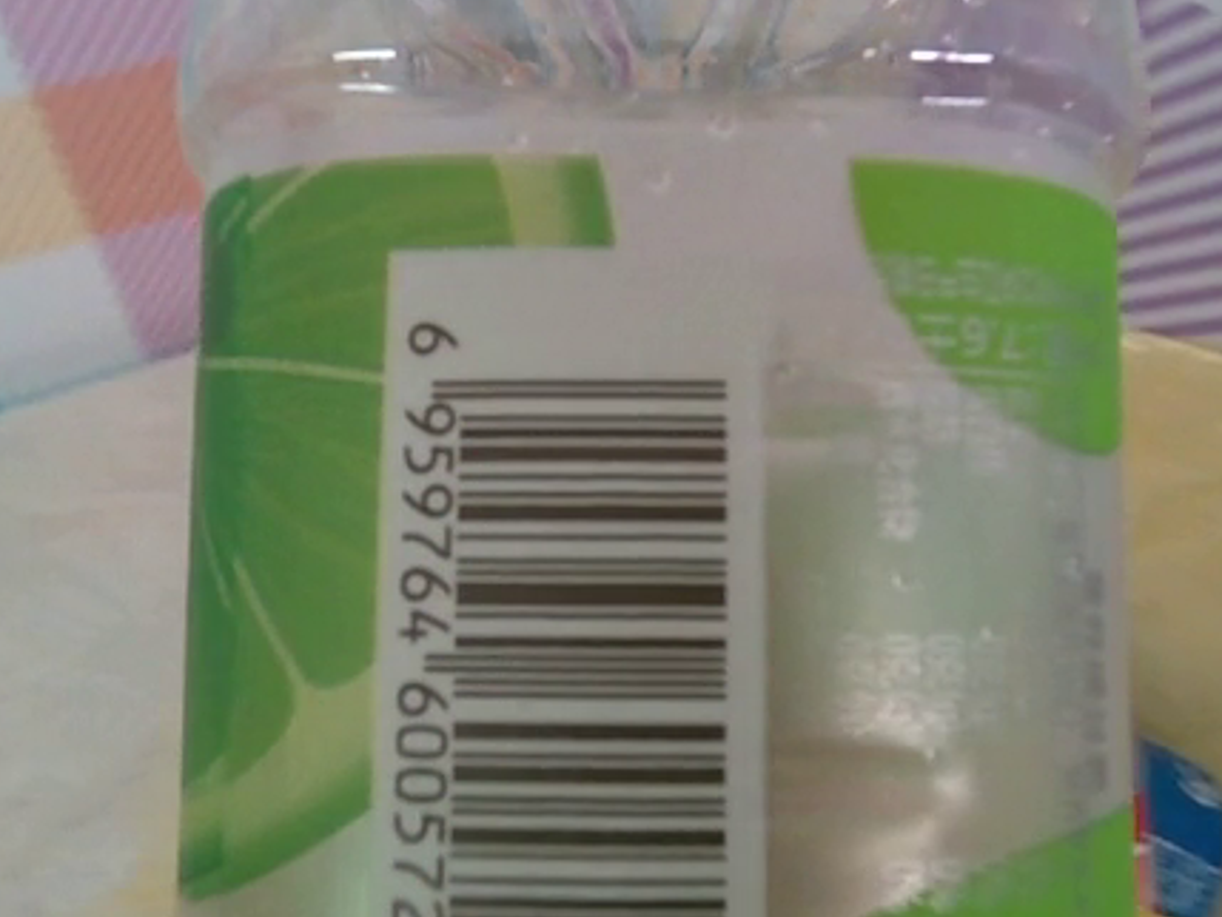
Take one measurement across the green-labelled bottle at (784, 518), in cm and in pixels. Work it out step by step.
Physical size ~ 5.0 cm
Edge pixels: (195, 518), (1118, 518)
Size in the image = 1118 - 195 = 923 px
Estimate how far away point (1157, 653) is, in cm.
30.5
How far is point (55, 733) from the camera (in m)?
0.52
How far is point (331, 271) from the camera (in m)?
0.06
